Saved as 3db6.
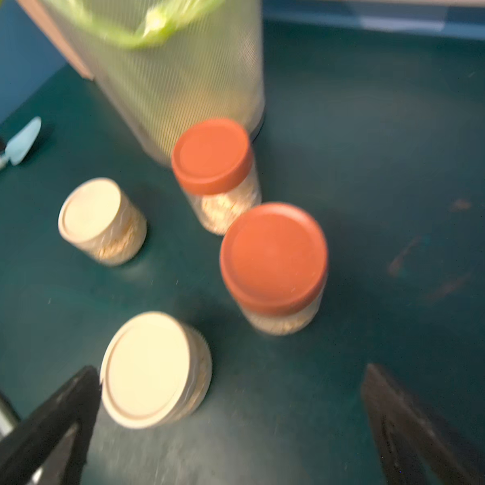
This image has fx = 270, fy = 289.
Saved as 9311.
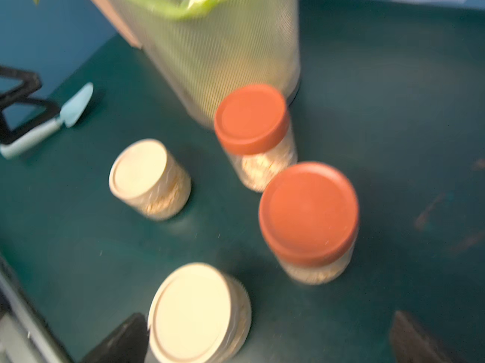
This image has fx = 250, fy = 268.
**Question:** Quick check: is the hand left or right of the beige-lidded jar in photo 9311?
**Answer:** right

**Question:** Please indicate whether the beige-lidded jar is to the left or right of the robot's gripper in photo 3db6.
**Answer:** left

